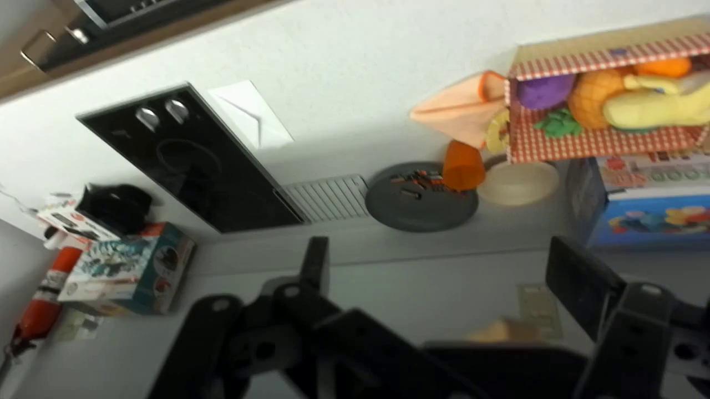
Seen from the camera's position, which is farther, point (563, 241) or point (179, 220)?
point (179, 220)

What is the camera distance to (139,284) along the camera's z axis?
109.7 centimetres

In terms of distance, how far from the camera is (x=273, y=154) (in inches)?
34.76

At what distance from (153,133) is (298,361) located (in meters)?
0.881

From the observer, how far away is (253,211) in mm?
1095

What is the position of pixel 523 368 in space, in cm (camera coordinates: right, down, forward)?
(3.6, 3.7, 8.8)

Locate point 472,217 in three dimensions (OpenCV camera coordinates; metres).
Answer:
(0.280, 0.042, 0.983)

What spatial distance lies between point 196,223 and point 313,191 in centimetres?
43.6

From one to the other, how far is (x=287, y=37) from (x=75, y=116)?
53.3 centimetres

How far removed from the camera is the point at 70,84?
78.2 cm

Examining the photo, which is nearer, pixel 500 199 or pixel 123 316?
pixel 500 199

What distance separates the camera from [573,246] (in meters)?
0.143

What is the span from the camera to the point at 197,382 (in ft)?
0.271

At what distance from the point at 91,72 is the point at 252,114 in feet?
0.991

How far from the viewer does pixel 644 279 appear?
0.790 metres

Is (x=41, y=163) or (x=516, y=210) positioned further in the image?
(x=41, y=163)

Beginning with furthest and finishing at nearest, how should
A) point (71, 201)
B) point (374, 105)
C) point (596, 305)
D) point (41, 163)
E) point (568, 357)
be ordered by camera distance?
point (71, 201) > point (41, 163) > point (374, 105) > point (596, 305) > point (568, 357)

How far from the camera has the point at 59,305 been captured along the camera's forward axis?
1380 millimetres

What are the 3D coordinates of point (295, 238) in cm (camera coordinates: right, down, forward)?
(-17.7, 11.2, 117.9)

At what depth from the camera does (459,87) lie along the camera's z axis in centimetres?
67.3

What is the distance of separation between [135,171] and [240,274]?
15.67 inches

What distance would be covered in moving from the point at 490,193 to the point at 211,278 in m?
0.844

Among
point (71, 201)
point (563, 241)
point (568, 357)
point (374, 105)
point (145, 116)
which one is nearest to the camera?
point (568, 357)
